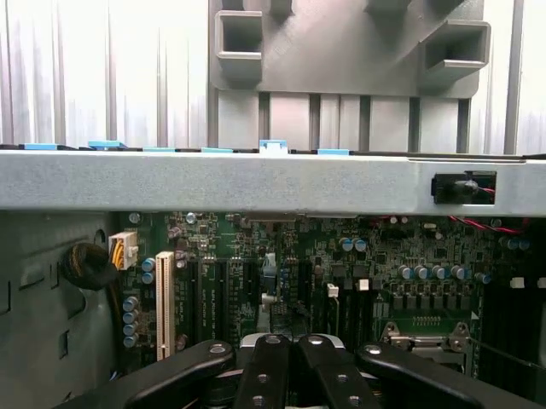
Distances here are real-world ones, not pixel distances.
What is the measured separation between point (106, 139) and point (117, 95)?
3.5cm

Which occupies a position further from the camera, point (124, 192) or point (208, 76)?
point (208, 76)

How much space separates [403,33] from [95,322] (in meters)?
0.308

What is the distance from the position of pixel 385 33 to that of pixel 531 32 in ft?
0.388

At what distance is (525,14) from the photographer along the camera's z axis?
262 millimetres

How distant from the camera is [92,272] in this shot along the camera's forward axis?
19.2 cm

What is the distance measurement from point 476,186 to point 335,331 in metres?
0.173

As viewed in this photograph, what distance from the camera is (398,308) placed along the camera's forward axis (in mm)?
250

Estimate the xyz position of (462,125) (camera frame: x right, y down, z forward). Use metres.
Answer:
(0.154, -0.067, 0.268)

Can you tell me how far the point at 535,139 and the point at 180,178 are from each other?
0.982 feet

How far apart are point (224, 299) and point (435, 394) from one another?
0.614ft

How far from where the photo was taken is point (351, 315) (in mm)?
252

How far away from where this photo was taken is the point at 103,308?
0.778 feet

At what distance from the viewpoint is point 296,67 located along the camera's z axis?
25.6cm

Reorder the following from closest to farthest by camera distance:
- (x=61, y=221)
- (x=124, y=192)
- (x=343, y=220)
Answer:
(x=124, y=192), (x=61, y=221), (x=343, y=220)

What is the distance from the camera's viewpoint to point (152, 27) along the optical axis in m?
0.255

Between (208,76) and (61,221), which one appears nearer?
(61,221)

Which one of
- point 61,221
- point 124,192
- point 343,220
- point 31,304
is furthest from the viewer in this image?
point 343,220

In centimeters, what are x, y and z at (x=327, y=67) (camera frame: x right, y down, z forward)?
(4.2, -10.8, 25.7)

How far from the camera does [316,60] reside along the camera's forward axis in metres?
0.256

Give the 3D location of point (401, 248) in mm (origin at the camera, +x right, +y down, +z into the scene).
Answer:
(97, 30, 252)

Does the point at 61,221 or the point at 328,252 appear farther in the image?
the point at 328,252

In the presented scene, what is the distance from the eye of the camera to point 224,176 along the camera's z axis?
95 millimetres
